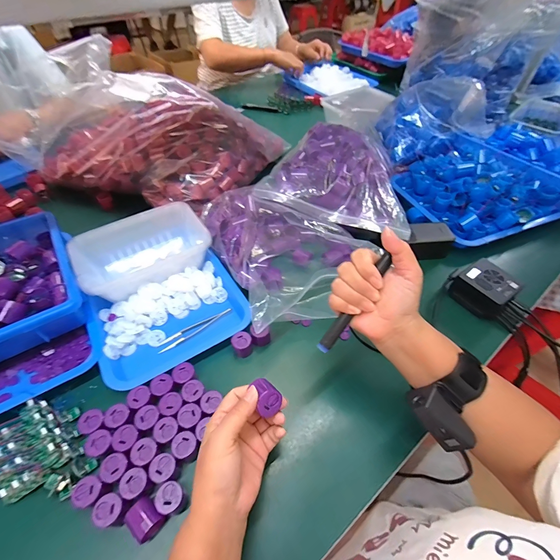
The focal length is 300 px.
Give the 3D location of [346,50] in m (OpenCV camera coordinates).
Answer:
(0.289, -0.993, 1.285)

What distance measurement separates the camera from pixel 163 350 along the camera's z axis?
0.449 meters

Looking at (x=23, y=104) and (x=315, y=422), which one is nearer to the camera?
(x=315, y=422)

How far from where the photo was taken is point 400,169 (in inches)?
29.46

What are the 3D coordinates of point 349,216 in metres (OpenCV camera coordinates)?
(0.128, -0.117, 0.550)

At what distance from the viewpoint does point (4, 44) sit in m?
0.812

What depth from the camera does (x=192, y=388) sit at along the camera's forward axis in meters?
0.389

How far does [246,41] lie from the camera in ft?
4.120

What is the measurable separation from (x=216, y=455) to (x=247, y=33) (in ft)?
5.103

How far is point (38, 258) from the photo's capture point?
19.84 inches

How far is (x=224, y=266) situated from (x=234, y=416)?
293mm

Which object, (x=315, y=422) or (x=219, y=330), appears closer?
(x=315, y=422)

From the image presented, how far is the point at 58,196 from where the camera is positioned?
70.5 centimetres

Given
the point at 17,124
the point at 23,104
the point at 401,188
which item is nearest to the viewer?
the point at 401,188

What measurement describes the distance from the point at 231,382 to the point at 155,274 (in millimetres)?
224

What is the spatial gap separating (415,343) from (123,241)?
0.513 meters

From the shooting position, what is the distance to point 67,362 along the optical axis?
438 millimetres

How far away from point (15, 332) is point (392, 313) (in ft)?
1.534

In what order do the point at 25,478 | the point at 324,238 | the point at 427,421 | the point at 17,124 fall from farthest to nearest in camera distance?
the point at 17,124 > the point at 324,238 > the point at 25,478 > the point at 427,421

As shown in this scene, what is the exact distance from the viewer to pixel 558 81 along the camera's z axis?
1.193 m

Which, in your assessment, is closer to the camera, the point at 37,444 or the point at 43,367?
the point at 37,444

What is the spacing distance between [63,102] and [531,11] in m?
1.211

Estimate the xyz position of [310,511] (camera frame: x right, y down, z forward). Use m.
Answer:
(0.034, 0.251, 0.322)
